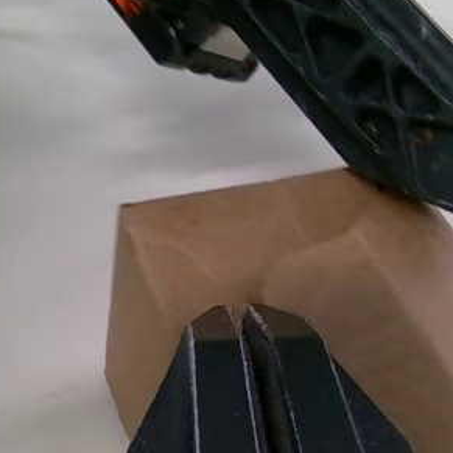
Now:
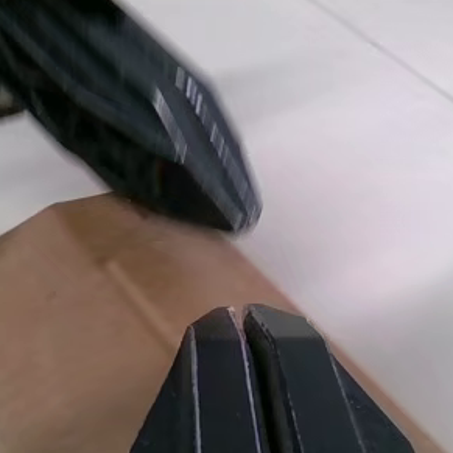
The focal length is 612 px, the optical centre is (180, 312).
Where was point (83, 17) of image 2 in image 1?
moved
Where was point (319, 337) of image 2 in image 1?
on the gripper
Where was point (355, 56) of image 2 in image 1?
out of view
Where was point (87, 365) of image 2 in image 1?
hidden
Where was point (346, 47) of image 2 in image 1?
out of view
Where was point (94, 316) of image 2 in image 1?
[310, 296]
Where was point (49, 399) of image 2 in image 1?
hidden
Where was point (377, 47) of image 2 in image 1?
out of view
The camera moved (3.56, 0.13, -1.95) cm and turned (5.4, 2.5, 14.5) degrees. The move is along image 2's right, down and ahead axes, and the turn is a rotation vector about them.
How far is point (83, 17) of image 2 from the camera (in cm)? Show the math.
Same point in image 1: it moved, so can't triangulate
Depth by eye ≈ 12.5 cm
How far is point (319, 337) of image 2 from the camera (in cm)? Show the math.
Same point in image 1: it moves with the camera, so can't triangulate
Depth by eye ≈ 8.0 cm
